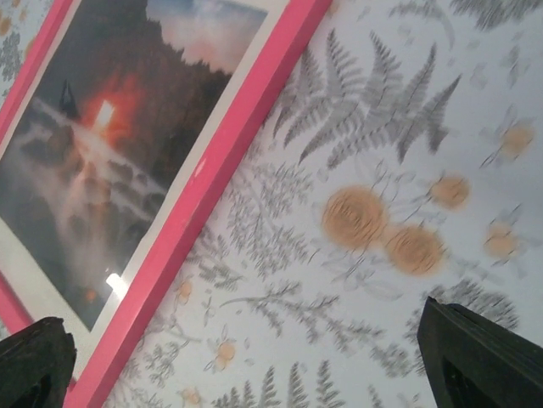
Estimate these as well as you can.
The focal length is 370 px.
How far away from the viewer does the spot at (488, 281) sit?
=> About 8.1 inches.
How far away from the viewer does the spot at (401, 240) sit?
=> About 9.0 inches.
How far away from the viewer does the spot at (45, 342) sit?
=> About 3.1 inches.
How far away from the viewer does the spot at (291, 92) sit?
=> About 11.0 inches.
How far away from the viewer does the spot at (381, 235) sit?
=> About 9.2 inches.
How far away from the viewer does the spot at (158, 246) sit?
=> About 11.0 inches.
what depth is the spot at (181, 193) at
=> About 11.0 inches.
